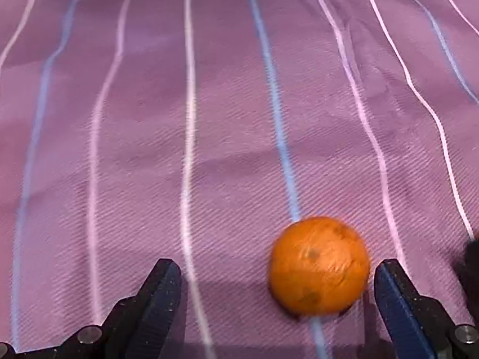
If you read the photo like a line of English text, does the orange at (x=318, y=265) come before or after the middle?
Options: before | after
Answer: after
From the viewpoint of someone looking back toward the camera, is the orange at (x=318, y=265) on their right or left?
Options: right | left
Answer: left
